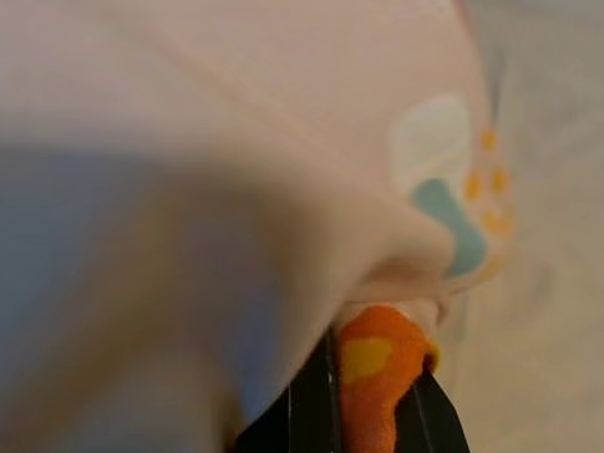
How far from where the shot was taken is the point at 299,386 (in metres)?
0.07

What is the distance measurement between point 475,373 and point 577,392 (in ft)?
0.20

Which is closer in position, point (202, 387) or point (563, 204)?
point (202, 387)

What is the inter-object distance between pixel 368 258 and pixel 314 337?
0.55 inches

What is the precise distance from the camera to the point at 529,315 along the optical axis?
0.35 metres

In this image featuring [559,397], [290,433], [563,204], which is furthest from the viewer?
[563,204]

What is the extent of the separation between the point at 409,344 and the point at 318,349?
0.01 meters

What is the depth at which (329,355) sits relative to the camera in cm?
7.3

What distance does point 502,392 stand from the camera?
12.02 inches

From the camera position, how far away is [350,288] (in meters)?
0.07

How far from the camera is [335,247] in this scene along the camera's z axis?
0.234ft

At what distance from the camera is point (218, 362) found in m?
0.07

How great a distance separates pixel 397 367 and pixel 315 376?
0.039ft

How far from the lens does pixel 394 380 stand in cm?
7.1

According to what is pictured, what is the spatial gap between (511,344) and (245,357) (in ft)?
0.99

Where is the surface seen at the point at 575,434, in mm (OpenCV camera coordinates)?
(156, 119, 289)

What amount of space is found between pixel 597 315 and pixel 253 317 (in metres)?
0.35

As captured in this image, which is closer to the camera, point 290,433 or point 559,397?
point 290,433

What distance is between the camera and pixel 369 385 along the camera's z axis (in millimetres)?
71

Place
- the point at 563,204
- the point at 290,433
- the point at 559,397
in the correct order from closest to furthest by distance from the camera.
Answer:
the point at 290,433
the point at 559,397
the point at 563,204

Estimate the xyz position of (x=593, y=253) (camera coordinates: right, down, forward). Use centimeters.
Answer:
(22.3, 2.1, 39.2)

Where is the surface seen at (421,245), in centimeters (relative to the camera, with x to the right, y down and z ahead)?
(1.9, 0.3, 8.2)
